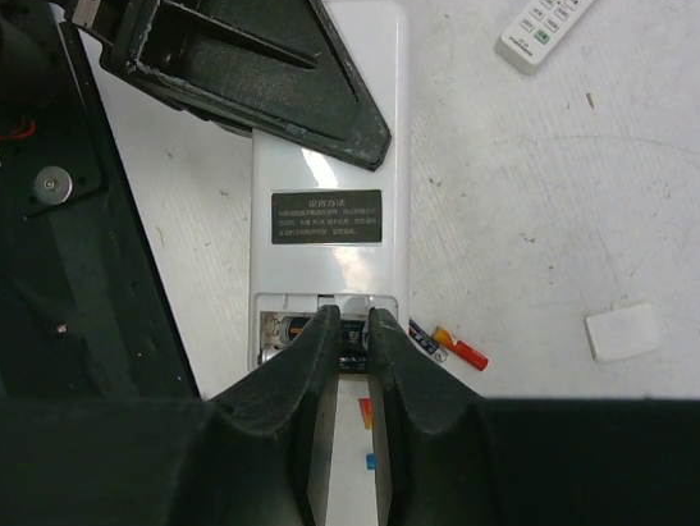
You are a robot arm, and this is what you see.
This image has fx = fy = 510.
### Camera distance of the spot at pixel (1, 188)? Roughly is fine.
38 cm.

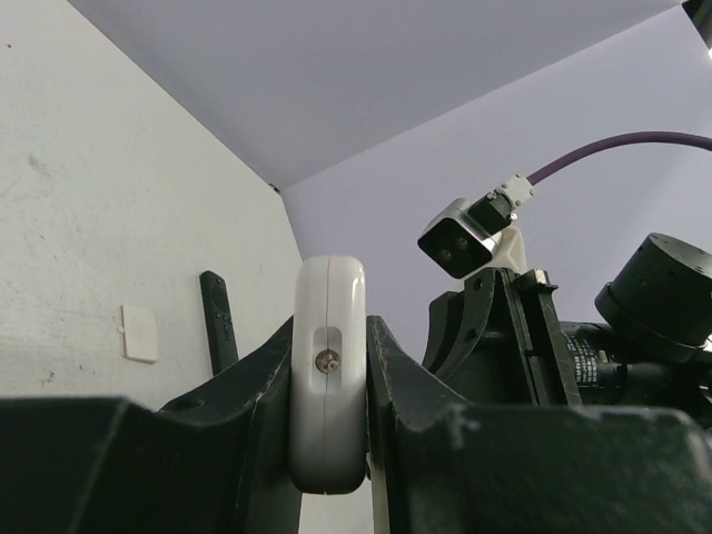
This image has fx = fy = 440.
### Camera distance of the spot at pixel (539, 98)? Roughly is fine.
92 cm.

